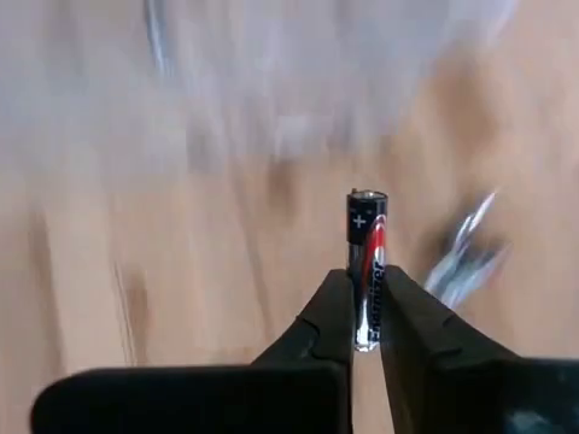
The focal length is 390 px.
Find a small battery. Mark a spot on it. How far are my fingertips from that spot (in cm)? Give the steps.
Where the fingertips would meet: at (366, 284), depth: about 10.9 cm
Small battery: at (367, 203), depth: about 9.4 cm
Forward = object depth - fingertip depth = 9.4 - 10.9 = -1.5 cm
Right of the fingertips: about -0.1 cm
Down from the fingertips: about -2.2 cm
Distance = sqrt(forward^2 + right^2 + down^2) = sqrt((-1.5)^2 + (-0.1)^2 + (-2.2)^2) = 2.7 cm
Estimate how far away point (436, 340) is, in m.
0.065
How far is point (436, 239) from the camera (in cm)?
25.3
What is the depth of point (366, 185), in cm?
25.9
